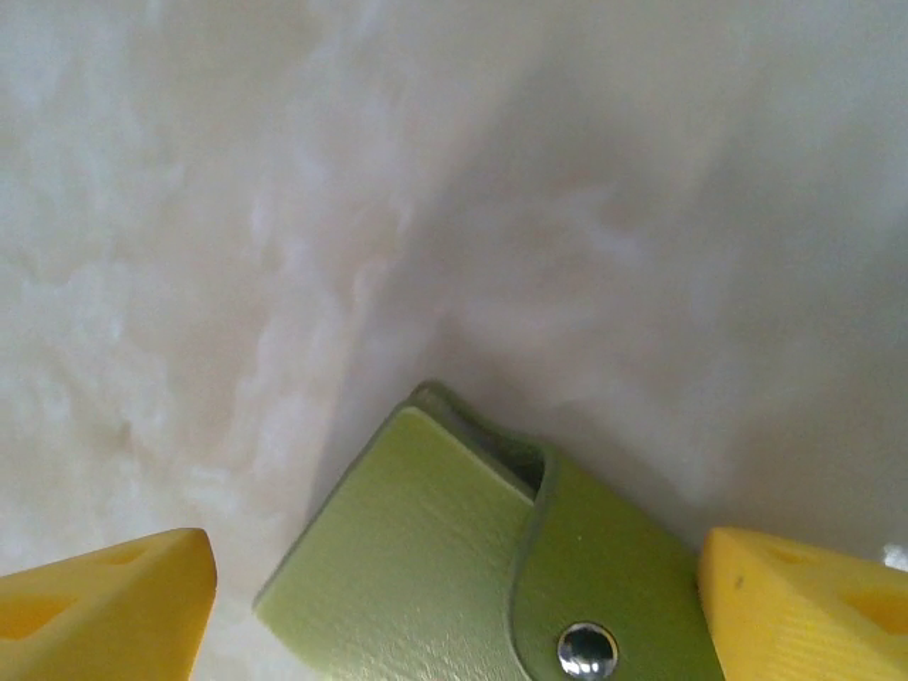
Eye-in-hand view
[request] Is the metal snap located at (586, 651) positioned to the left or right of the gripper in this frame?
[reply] right
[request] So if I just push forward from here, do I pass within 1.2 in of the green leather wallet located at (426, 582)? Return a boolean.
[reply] true
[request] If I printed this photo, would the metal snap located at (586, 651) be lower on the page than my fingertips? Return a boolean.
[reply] true
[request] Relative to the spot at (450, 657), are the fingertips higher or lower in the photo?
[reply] higher
